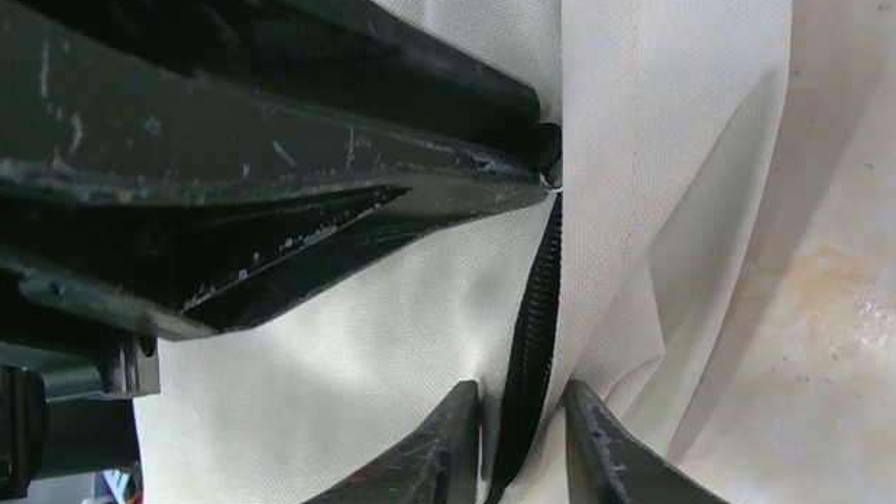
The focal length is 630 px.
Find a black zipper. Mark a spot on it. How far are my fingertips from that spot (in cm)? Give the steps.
Where the fingertips would meet: pixel (523, 393), depth ≈ 14.9 cm
Black zipper: pixel (529, 374), depth ≈ 12.8 cm
Forward = object depth - fingertip depth = 12.8 - 14.9 = -2.1 cm
Right of the fingertips ≈ 0.2 cm
Down from the fingertips ≈ -0.7 cm
Distance = √(forward² + right² + down²) = √((-2.1)² + 0.2² + (-0.7)²) = 2.2 cm
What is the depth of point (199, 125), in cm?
8.2
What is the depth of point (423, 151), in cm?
11.1
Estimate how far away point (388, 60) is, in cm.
11.2
